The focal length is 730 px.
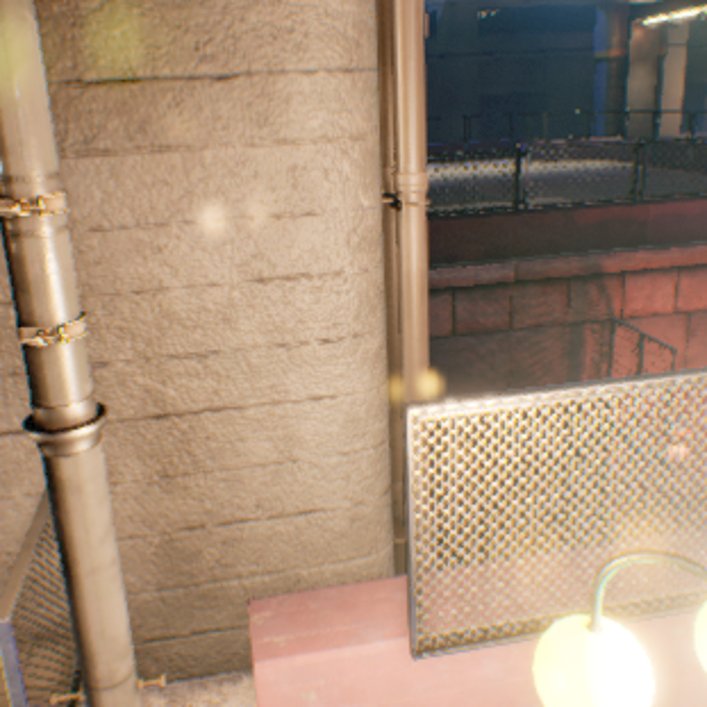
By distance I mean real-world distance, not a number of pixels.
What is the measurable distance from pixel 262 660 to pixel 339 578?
1.75 metres

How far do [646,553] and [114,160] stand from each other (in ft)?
11.0

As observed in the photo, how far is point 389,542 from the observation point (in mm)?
5229

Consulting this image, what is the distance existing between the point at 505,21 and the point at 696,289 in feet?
117

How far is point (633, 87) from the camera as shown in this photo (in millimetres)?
35866

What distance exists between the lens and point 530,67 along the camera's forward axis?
152 ft

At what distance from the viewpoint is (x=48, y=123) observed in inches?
88.6

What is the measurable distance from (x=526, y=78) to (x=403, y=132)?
152 feet

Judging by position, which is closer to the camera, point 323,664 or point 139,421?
point 323,664

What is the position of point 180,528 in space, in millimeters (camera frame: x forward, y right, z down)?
(4729, -1119, 1112)

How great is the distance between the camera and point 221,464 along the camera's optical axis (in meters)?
4.64

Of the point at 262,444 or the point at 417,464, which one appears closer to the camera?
the point at 417,464

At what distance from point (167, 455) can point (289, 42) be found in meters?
2.57

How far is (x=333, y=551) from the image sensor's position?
5012 mm

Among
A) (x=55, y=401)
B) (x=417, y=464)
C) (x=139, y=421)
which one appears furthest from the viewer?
(x=139, y=421)

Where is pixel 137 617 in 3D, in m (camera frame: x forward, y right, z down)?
(4.87, -1.43, 1.72)

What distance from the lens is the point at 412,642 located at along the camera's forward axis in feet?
10.5

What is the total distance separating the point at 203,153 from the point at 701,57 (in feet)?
188

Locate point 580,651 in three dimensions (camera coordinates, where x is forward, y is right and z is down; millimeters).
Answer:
(1803, 542, 708)

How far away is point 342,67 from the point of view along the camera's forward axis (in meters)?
4.03

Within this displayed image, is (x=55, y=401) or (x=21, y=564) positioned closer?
(x=55, y=401)

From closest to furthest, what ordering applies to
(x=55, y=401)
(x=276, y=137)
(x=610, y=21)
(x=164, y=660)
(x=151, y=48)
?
(x=55, y=401)
(x=151, y=48)
(x=276, y=137)
(x=164, y=660)
(x=610, y=21)

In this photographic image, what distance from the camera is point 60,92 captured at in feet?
12.3
